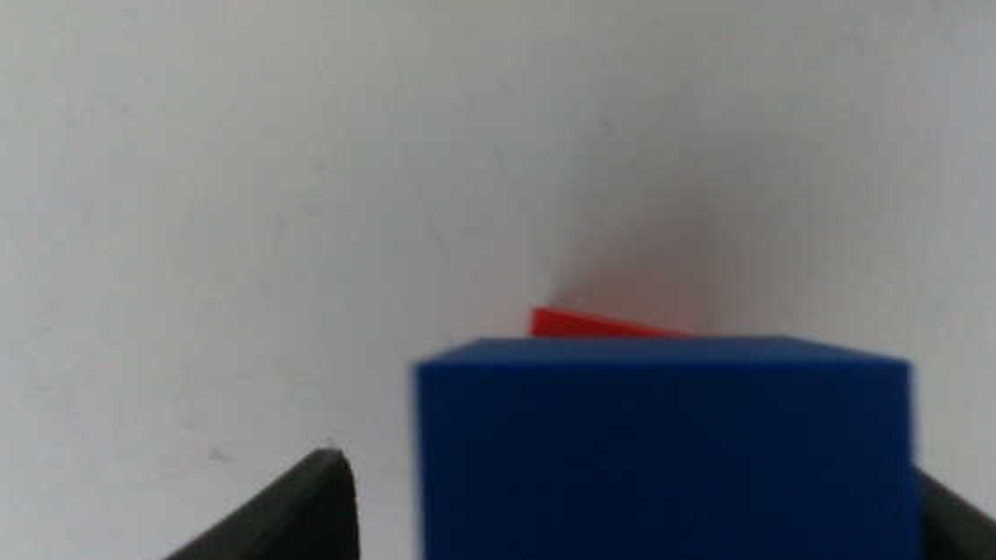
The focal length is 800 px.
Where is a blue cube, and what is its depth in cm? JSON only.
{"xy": [670, 482], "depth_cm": 9.3}
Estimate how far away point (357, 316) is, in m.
0.225
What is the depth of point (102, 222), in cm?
22.5
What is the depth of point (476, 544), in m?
0.094
